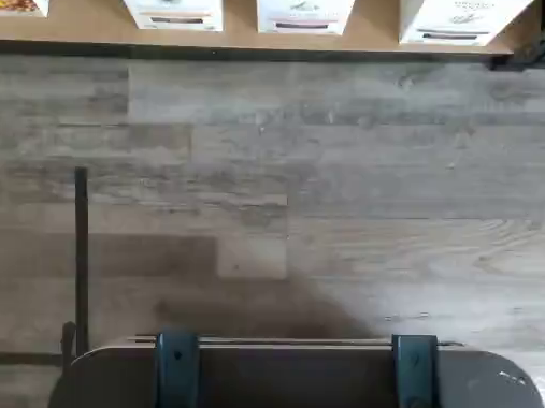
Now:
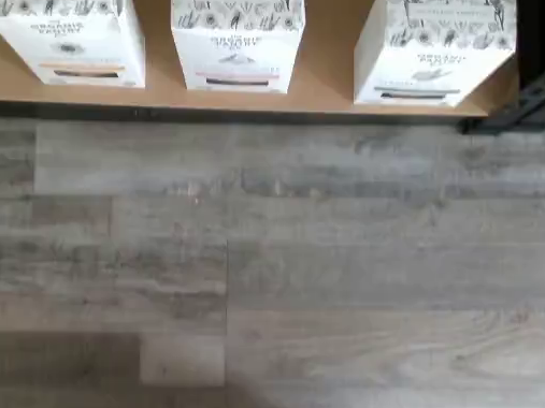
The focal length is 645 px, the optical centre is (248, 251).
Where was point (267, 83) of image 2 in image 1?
[326, 26]
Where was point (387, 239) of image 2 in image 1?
[423, 160]
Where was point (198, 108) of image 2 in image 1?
[266, 48]
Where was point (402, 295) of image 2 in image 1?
[435, 207]
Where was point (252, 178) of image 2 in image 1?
[309, 108]
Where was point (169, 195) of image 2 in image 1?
[240, 124]
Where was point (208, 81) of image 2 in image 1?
[277, 25]
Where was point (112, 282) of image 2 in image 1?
[193, 196]
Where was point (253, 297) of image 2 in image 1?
[309, 209]
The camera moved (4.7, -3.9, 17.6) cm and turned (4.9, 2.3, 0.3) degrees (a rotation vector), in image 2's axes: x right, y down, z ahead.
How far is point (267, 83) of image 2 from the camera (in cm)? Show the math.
Match in image 1: (326, 26)
Lens distortion: small
With the camera's turn undone = (326, 26) rotated by (-4.9, -2.3, -0.3) degrees = (297, 87)
Parallax in x = 297 - 267 = 30 px
Pixels from centre = 297 - 248 = 49 px
Depth = (focal length * move right - pixels from centre * move ahead) / parallax = (645 * 4.7 - 49 * 17.6) / 30 = (3031.5 - 862.4) / 30 = 2169.1 / 30 = 72.3 cm
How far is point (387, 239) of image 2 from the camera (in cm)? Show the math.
Match in image 1: (423, 160)
Lens distortion: small
With the camera's turn undone = (423, 160) rotated by (-4.9, -2.3, -0.3) degrees = (394, 216)
Parallax in y = 216 - 239 = -23 px
Pixels from centre = 216 - 251 = -35 px
Depth = (focal length * move down - pixels from centre * move ahead) / parallax = (645 * (-3.9) - (-35) * 17.6) / (-23) = (-2515.5 - (-616)) / (-23) = -1899.5 / (-23) = 82.6 cm
